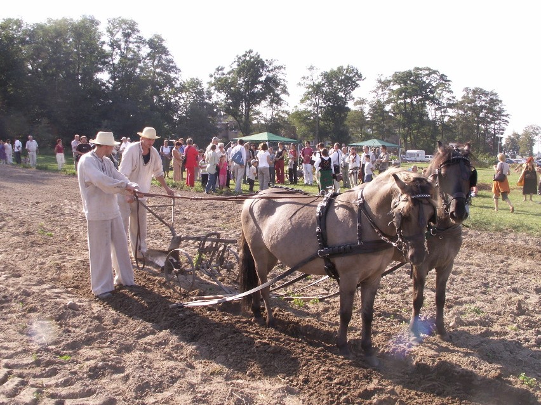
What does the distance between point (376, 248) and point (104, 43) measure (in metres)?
61.6

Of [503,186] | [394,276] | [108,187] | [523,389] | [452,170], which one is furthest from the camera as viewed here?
[503,186]

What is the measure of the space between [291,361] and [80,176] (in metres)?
3.59

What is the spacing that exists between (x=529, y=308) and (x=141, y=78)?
183 feet

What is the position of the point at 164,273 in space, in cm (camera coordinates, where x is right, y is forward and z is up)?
(-150, 663, -101)

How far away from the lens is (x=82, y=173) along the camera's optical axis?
5.98 metres

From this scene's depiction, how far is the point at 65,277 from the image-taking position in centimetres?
675

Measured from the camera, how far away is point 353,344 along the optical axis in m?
5.02

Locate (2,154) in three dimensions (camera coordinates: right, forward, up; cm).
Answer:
(-1719, 2992, 309)

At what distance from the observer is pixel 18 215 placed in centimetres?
1180

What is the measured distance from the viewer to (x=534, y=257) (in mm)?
8656

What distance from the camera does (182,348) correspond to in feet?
15.4

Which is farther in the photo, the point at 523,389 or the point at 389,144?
the point at 389,144

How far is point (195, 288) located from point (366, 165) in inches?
497

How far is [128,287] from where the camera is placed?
6.36m

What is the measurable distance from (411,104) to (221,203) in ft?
204

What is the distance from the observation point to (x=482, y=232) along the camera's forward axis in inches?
425

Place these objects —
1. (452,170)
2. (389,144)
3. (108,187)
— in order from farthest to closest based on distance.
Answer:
(389,144) → (108,187) → (452,170)

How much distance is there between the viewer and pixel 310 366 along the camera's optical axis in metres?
4.41

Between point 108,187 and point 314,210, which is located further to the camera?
point 108,187

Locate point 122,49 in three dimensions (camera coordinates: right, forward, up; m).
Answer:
(-18.80, 59.47, 19.49)

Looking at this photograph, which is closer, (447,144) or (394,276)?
(447,144)

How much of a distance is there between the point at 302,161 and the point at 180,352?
18.6 m
